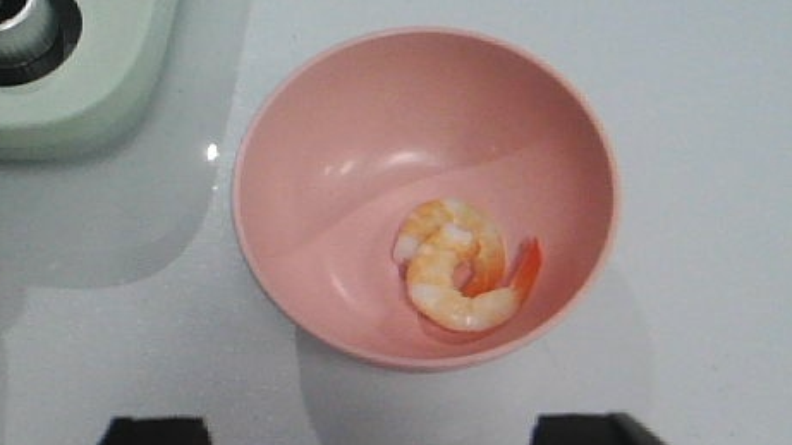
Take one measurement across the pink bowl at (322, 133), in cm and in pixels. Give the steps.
Physical span ≈ 13.4 cm
Edge pixels: (234, 200), (615, 200)
Apparent span = 615 − 234 = 381 px
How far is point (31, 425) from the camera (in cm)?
33.1
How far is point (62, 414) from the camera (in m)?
0.33
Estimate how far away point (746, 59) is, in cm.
38.6
